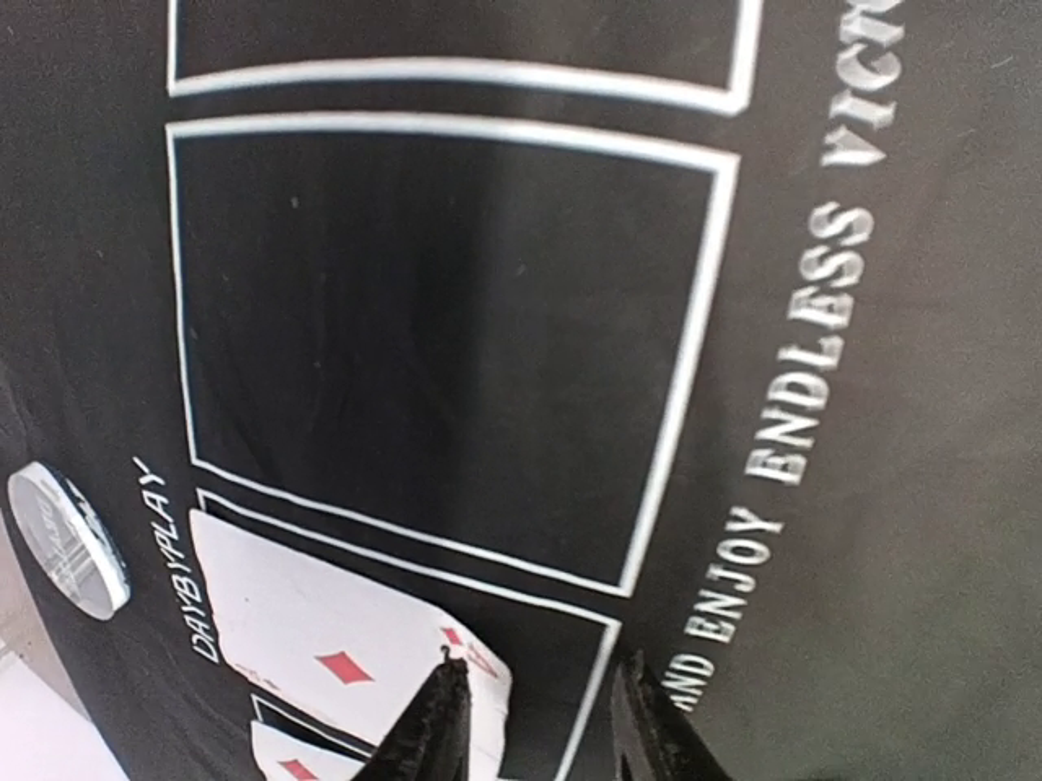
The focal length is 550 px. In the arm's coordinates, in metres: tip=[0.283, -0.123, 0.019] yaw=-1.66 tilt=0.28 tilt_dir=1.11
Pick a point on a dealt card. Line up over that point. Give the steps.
Dealt card: pixel (337, 643)
Where the gripper would land: (550, 664)
Gap right in the image ≈ -0.050 m
Gap up in the image ≈ -0.007 m (measured parallel to the ground, though from here the point appears above the landing spot)
Image right, in the arm's axes = (cos(yaw), sin(yaw)) = (cos(-1.66), sin(-1.66)) = (-0.089, -0.996)
Image up, in the arm's axes = (-sin(yaw), cos(yaw)) = (0.996, -0.089)
Move = gap right * image right + gap up * image up = -0.050 * (-0.089, -0.996) + (-0.007) * (0.996, -0.089) = (-0.003, 0.050) m
Target = tip + move = (0.283, -0.123) + (-0.003, 0.050) = (0.280, -0.073) m
Distance to move = sqrt((-0.003)^2 + 0.050^2) = 0.050 m
Lined up before moving (within 0.02 m)? 0.050 >= 0.02, so no
